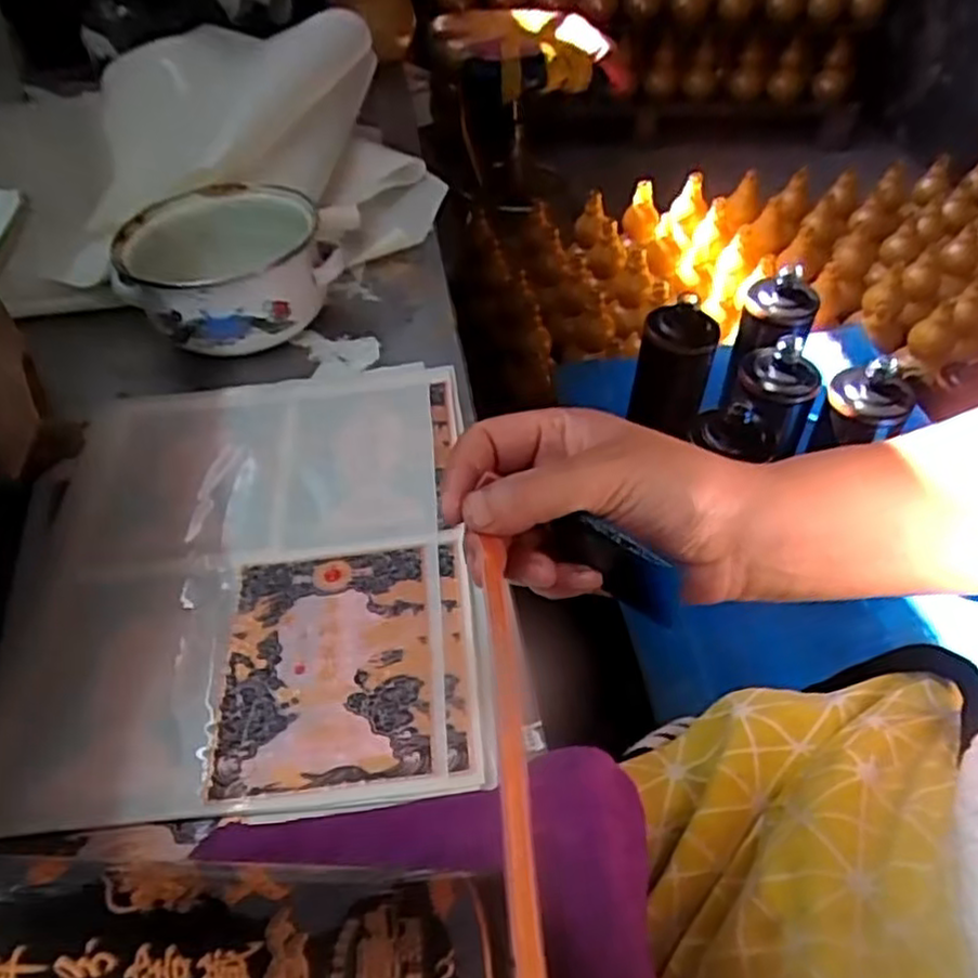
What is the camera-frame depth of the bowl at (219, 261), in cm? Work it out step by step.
Opposite edges: (109, 270), (339, 270)
True size parallel to the image plane ≈ 16.7 cm
Size in pixels = 339 - 109 = 230 px
Focal length ≈ 780 px
Depth = focal length · true size / size in pixels = 780 · 16.7 / 230 = 56.6 cm
